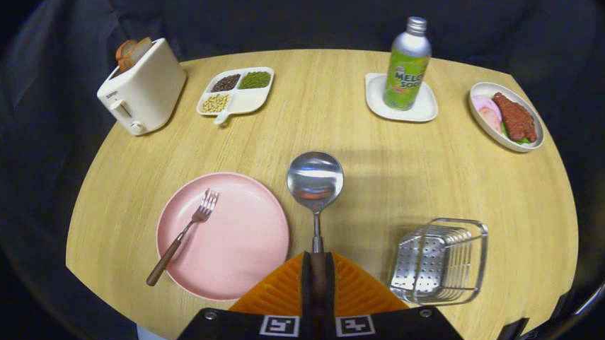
The distance between the lens and the pink plate near [235, 250] is twenty-nine centimetres.
The fork near [183, 235] has a depth from the camera of twenty-nine centimetres.
The picture puts the wooden counter near [355, 130] at a depth of thirty-seven centimetres.
The picture puts the surface at [304, 105] at a depth of forty-one centimetres.
In this image, the depth of the surface at [487, 44] is roughly forty-one centimetres.
The camera sees the surface at [320, 54] at a depth of fifty-one centimetres.
The front-to-back separation from the surface at [509, 104] back to the surface at [159, 57] is six centimetres.
The estimated depth of the surface at [187, 179] from the camera is thirty-six centimetres.
